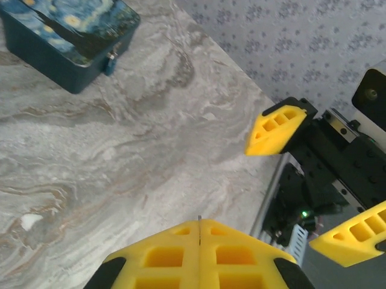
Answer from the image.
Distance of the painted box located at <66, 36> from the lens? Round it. 32 cm
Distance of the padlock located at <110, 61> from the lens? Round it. 39 cm
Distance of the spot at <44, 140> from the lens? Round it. 33 cm
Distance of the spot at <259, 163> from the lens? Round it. 54 cm
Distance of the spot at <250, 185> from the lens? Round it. 50 cm
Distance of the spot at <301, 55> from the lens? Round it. 59 cm
